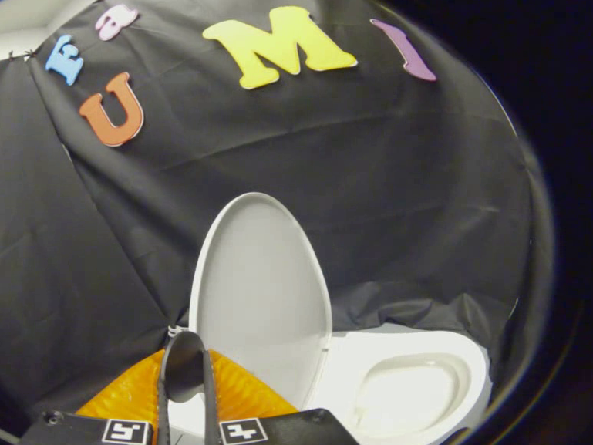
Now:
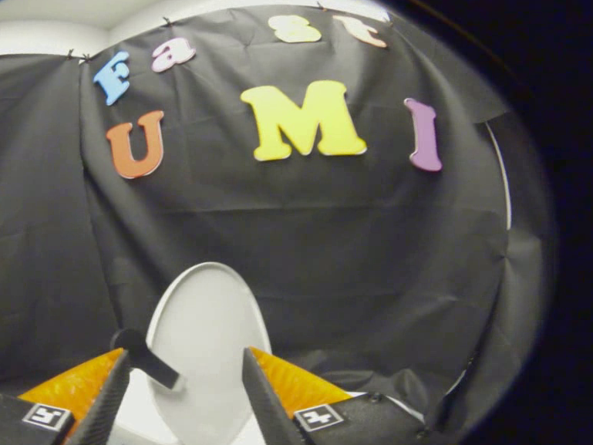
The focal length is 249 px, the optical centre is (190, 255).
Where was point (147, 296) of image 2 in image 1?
[175, 259]
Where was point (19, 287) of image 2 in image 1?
[43, 287]
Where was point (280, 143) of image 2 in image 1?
[263, 67]
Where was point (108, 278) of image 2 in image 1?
[131, 252]
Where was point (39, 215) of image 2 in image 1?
[38, 210]
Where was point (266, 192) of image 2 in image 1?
[267, 121]
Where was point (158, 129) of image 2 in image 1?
[129, 90]
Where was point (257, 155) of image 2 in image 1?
[244, 84]
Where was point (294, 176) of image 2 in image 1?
[292, 98]
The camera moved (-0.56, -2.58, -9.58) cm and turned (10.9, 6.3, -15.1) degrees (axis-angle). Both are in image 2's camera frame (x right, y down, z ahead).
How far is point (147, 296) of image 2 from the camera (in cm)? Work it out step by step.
In image 1: (175, 259)
Lens distortion: too large to triangulate
Depth by eye ~ 138.6 cm
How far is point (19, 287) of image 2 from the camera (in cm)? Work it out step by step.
In image 1: (43, 287)
Lens distortion: too large to triangulate
Depth by eye ~ 101.4 cm
